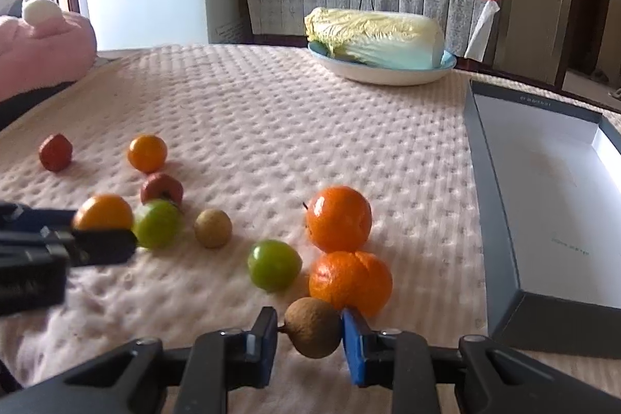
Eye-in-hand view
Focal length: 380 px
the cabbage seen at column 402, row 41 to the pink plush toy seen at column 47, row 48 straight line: 48 centimetres.
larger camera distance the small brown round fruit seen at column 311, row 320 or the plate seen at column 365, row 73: The plate.
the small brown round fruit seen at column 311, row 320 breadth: 2 centimetres.
